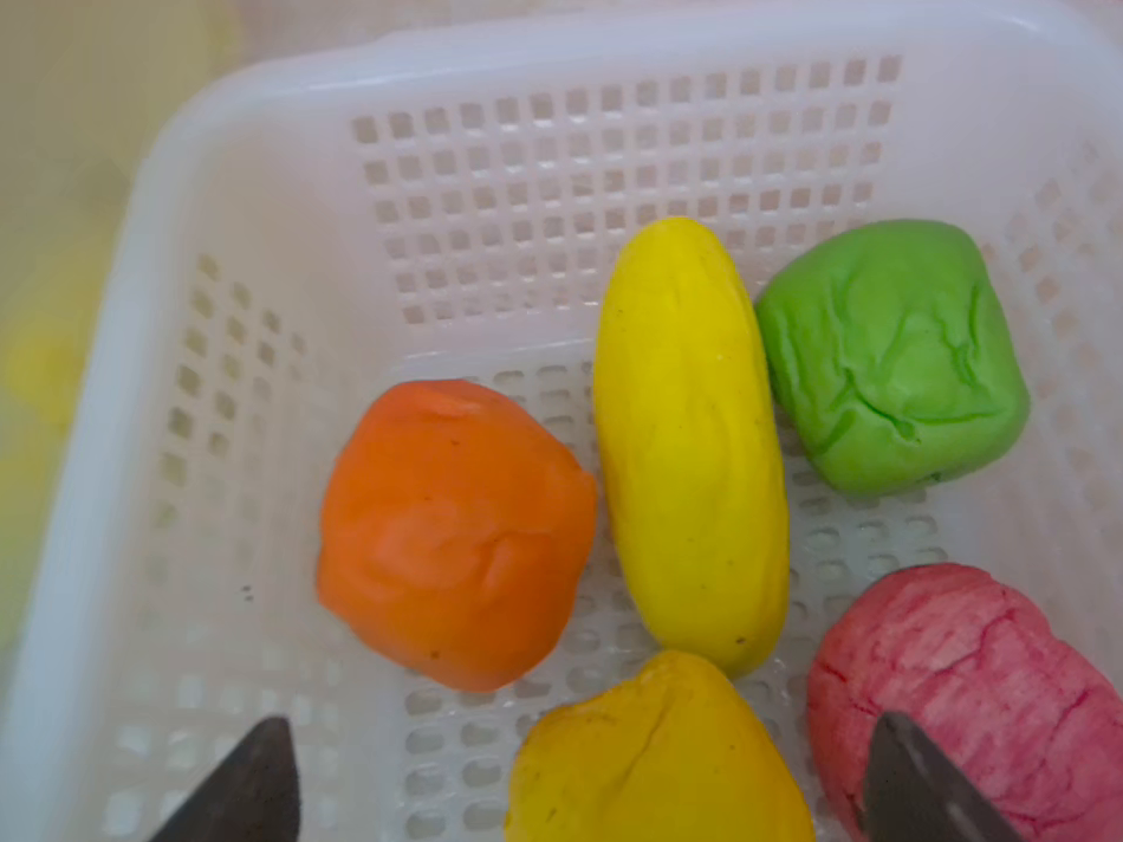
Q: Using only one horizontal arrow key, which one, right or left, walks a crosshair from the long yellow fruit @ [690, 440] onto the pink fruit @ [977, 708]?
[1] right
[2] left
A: 1
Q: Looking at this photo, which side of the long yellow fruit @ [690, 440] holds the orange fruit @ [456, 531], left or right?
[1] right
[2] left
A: 2
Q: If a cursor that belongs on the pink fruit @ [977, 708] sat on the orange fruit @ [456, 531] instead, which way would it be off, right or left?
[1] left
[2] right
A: 1
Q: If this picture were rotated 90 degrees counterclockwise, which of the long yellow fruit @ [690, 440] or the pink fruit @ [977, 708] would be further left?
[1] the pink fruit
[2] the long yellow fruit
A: 2
